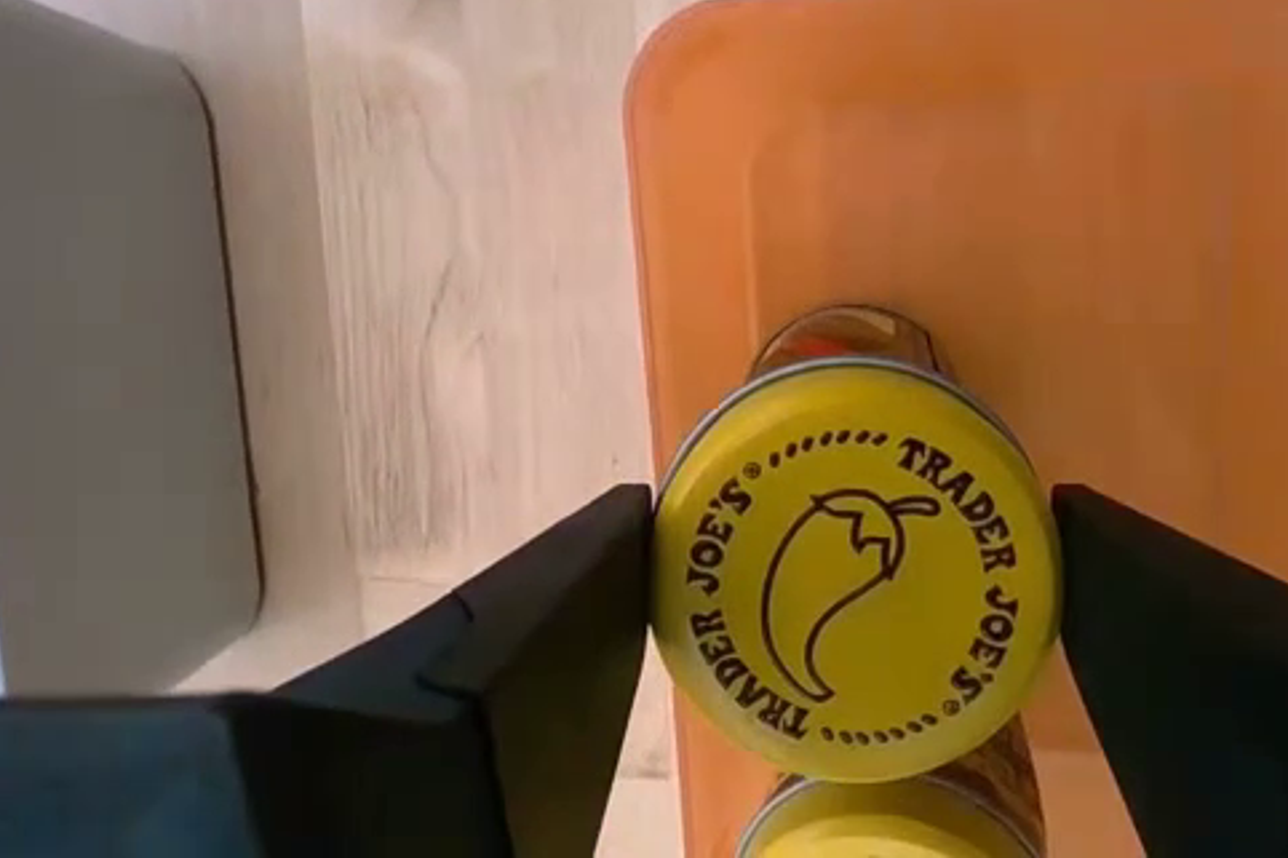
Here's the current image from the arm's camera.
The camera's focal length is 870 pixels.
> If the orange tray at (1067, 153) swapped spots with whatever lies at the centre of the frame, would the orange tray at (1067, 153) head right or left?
Left
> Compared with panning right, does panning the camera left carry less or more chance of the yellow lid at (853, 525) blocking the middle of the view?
Less
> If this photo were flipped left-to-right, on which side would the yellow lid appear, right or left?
Left
